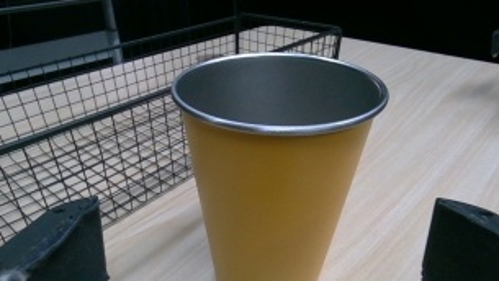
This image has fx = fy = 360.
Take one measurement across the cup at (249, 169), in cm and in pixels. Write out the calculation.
Physical span ≈ 11.3 cm
Edge pixels: (213, 262), (295, 54)
Span in the image = √((295 - 213)² + (262 - 54)²) = 224 px
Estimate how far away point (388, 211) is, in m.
0.253
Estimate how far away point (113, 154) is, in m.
0.324
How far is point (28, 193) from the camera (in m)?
0.275
